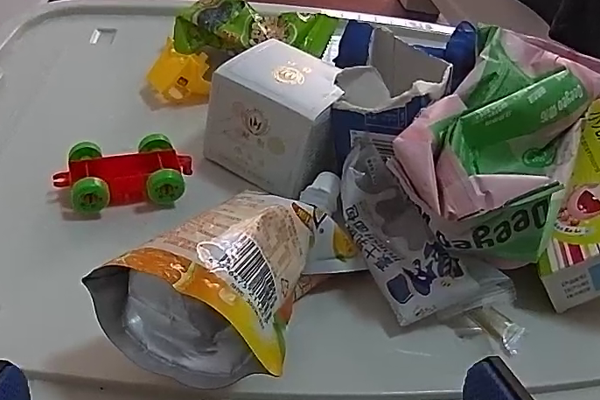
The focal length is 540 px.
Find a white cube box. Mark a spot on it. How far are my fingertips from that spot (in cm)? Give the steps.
Where the fingertips would meet: pixel (248, 359), depth ≈ 13.1 cm
White cube box: pixel (270, 98), depth ≈ 27.0 cm
Forward = object depth − fingertip depth = 27.0 − 13.1 = 13.9 cm
Right of the fingertips ≈ 1.1 cm
Down from the fingertips ≈ -9.7 cm
Total distance = √(forward² + right² + down²) = √(13.9² + 1.1² + (-9.7)²) = 17.0 cm
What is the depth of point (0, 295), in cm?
22.8
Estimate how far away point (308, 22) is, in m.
0.351
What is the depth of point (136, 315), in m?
0.164
